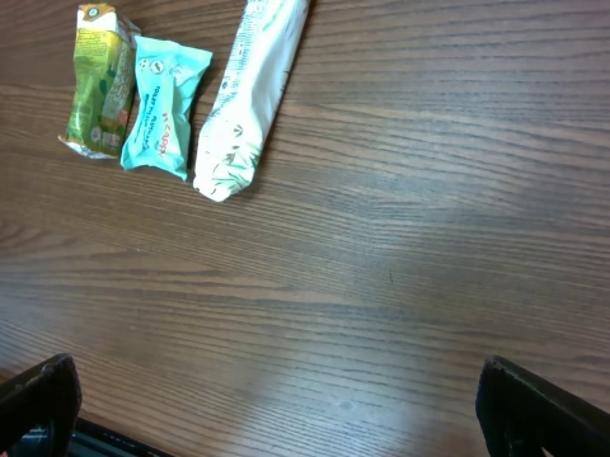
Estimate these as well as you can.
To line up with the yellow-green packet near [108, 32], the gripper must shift left.
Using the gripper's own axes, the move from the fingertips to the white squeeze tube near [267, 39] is 0.9 cm left, 7.1 cm up and 29.4 cm forward.
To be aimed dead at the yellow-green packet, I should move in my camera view up.
